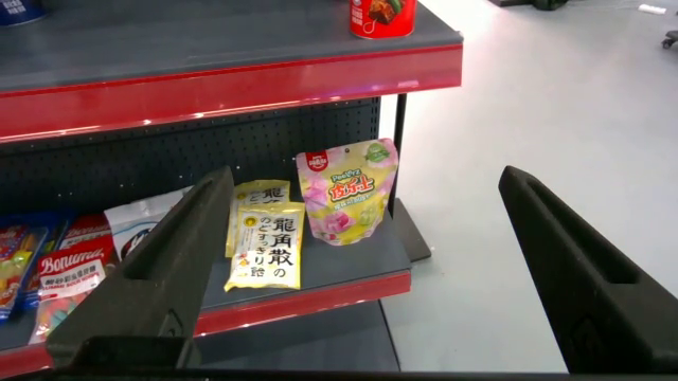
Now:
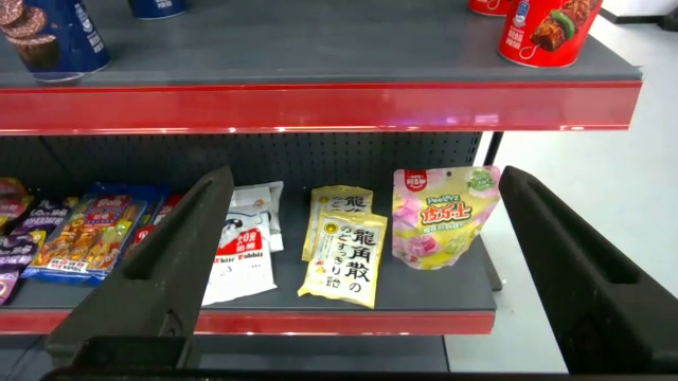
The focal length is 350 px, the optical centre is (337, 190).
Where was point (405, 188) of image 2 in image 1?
[309, 170]
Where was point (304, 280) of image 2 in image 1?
[229, 275]
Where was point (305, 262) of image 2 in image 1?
[229, 259]
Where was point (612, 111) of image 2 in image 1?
[447, 72]
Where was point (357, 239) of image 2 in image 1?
[277, 228]
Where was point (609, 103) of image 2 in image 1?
[442, 64]
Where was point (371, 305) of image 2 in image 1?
[297, 286]
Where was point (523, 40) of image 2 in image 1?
[363, 17]
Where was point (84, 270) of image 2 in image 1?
out of view
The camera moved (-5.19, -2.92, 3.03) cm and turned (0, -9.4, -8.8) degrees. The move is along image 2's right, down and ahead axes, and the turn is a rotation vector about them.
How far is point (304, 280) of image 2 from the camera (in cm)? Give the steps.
Same point in image 1: (229, 275)
Lens distortion: small
Without the rotation = (229, 275) rotated by (0, 9.4, 8.8) degrees = (278, 259)
Parallax in x = 278 - 304 = -26 px
Pixels from centre = 278 - 337 = -59 px
Depth = (focal length * move right - pixels from centre * move ahead) / parallax = (350 * (-5.19) - (-59) * 3.03) / (-26) = (-1816.5 - (-178.77)) / (-26) = -1637.73 / (-26) = 63.0 cm
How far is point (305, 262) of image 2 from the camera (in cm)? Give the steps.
Same point in image 1: (229, 259)
Lens distortion: small
Without the rotation = (229, 259) rotated by (0, 9.4, 8.8) degrees = (280, 244)
Parallax in x = 280 - 305 = -25 px
Pixels from centre = 280 - 337 = -57 px
Depth = (focal length * move right - pixels from centre * move ahead) / parallax = (350 * (-5.19) - (-57) * 3.03) / (-25) = (-1816.5 - (-172.71)) / (-25) = -1643.79 / (-25) = 65.8 cm
